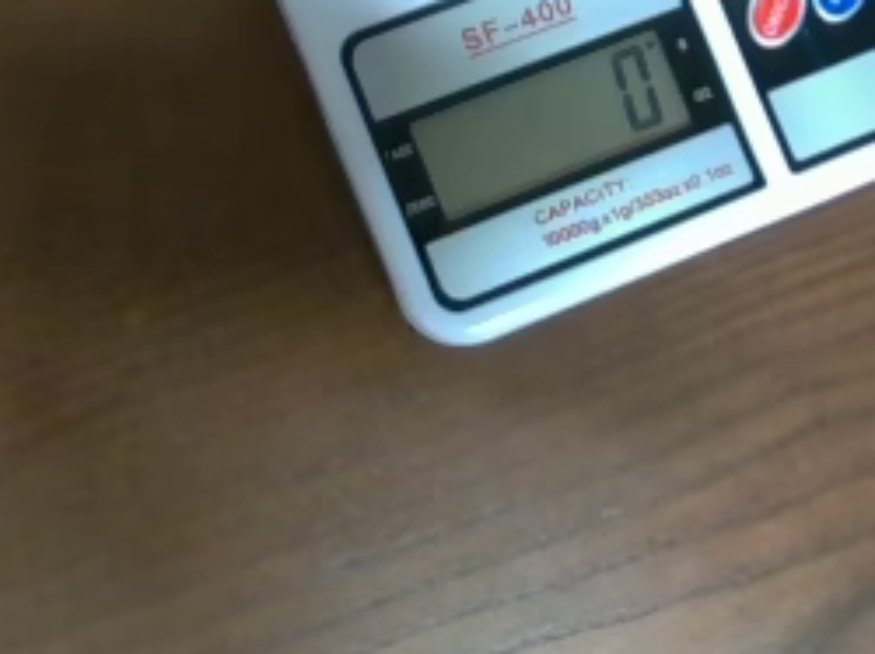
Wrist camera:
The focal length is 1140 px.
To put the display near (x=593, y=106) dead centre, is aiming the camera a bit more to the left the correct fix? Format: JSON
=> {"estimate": "no"}
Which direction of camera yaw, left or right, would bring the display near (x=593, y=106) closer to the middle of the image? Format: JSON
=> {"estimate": "right"}
